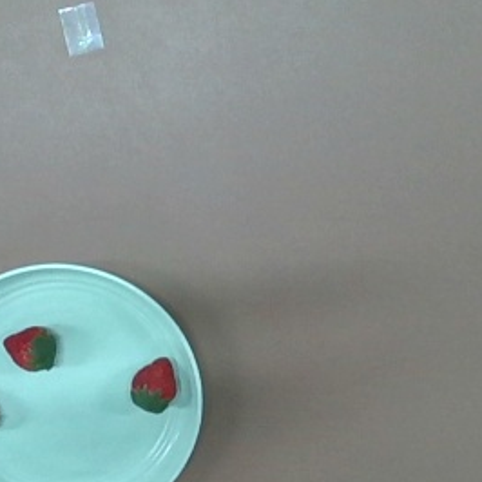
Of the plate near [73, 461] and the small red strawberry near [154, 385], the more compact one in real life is the small red strawberry.
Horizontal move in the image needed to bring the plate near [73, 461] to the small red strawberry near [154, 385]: right.
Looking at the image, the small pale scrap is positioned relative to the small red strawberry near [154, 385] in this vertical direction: up.
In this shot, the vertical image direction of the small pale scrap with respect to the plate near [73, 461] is up.
